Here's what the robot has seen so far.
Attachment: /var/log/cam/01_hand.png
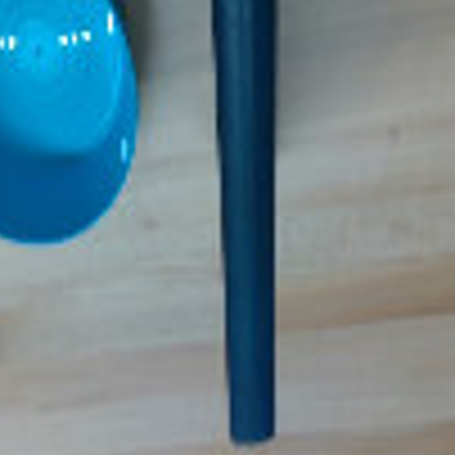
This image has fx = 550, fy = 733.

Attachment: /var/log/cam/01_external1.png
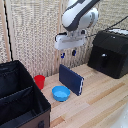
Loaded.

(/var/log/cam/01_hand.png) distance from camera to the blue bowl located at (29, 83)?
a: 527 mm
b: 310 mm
b

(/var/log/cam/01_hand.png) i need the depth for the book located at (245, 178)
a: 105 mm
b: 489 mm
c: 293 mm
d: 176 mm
d

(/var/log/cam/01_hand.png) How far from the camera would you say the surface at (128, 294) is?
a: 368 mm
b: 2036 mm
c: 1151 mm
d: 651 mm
a

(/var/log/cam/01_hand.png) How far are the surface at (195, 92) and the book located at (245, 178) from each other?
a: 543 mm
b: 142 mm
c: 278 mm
b

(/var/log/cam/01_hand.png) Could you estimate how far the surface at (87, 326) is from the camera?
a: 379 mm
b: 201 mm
a

